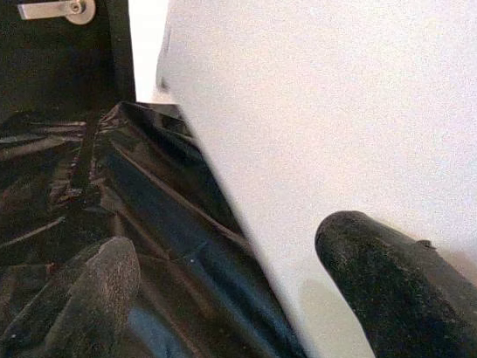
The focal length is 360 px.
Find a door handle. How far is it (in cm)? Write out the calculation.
Pixel: (59, 7)
Edge pixels: (18, 9), (95, 9)
Size in the image = 95 - 18 = 77 px
Real size ≈ 13.0 cm
Distance = focal length * real size / size in the image = 360 * 13.0 / 77 = 60.8 cm
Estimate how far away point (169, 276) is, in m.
0.257
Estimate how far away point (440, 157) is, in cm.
9.8
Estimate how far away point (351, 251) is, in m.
0.088
